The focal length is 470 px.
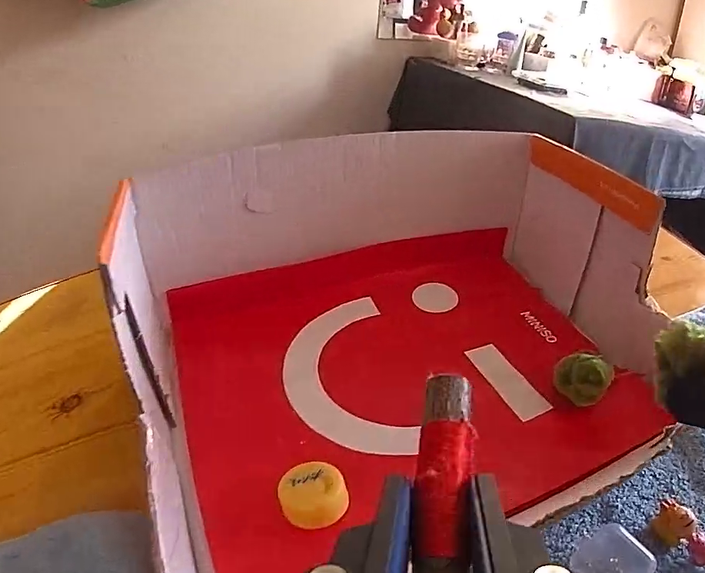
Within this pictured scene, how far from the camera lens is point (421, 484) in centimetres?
10.9

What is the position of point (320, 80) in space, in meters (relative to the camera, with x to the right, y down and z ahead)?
(-0.105, -0.568, 1.214)

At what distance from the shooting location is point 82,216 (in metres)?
1.135

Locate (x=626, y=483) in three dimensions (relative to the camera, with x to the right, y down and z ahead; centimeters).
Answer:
(13.8, 9.8, 19.5)

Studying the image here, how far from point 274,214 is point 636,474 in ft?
0.851

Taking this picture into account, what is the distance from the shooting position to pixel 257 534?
179 millimetres

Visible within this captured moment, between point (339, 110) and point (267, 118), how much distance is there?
206mm

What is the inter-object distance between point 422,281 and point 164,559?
25.6 centimetres

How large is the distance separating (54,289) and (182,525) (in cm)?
29.3

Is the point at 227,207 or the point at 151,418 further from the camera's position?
the point at 227,207

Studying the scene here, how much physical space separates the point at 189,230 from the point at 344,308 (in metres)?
0.115

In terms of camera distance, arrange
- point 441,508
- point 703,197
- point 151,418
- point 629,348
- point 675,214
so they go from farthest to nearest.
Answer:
point 675,214 > point 703,197 > point 629,348 > point 151,418 > point 441,508

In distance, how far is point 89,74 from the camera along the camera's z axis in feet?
3.128

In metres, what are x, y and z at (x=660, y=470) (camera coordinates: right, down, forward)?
(0.164, 0.095, 0.199)

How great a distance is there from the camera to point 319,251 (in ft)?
1.038

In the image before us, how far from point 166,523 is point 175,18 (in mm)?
1173

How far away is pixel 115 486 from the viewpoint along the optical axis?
0.207 m

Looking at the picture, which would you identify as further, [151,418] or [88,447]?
[88,447]

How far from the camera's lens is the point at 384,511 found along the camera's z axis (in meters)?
0.094

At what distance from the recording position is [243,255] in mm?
298

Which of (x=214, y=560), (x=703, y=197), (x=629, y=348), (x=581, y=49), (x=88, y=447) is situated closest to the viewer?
(x=214, y=560)

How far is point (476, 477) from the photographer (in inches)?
4.17

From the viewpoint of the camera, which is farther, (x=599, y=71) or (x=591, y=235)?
(x=599, y=71)
